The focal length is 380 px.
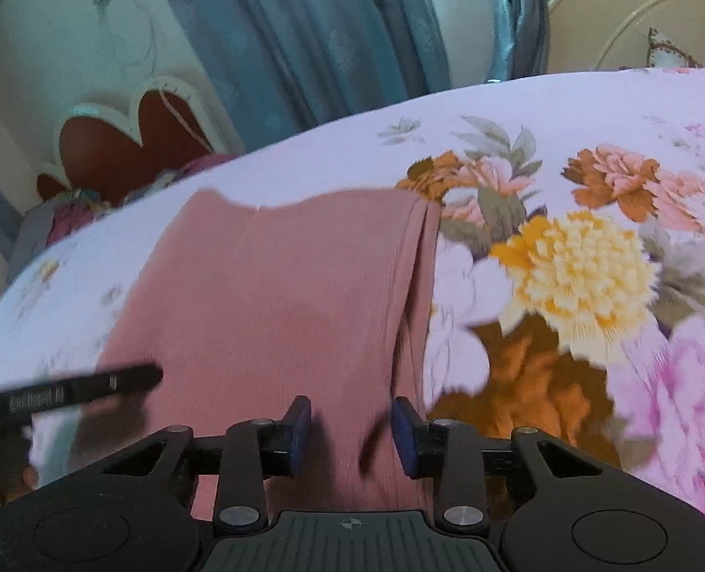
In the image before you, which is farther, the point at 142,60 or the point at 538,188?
the point at 142,60

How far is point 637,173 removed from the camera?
0.246 m

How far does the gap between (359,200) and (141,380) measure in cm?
18.5

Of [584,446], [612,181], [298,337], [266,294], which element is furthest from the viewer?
[612,181]

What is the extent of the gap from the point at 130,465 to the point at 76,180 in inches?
83.73

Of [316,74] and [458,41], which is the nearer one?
[458,41]

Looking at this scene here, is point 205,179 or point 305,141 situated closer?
point 305,141

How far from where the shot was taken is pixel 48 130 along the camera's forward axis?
1.415m

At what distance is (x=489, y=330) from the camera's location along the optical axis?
20.7 cm

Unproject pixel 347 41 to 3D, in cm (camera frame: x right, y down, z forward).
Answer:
(-1.3, -80.1, 105.8)

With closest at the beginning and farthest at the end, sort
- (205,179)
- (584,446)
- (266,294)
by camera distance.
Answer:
(584,446) < (266,294) < (205,179)

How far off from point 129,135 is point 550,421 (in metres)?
1.815

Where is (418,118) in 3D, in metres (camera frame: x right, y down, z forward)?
(0.079, -0.202, 0.420)

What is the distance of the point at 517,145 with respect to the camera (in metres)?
0.326

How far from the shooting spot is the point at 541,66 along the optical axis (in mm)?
956

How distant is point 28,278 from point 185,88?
97.0cm

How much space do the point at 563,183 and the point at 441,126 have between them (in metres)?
0.168

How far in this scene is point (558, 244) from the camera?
230mm

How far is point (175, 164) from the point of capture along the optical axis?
1486 millimetres

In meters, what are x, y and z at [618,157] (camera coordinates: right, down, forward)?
(0.239, -0.119, 0.267)

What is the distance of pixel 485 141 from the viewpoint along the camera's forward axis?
0.347 meters

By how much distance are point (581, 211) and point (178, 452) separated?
0.285 m

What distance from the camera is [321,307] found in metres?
0.200
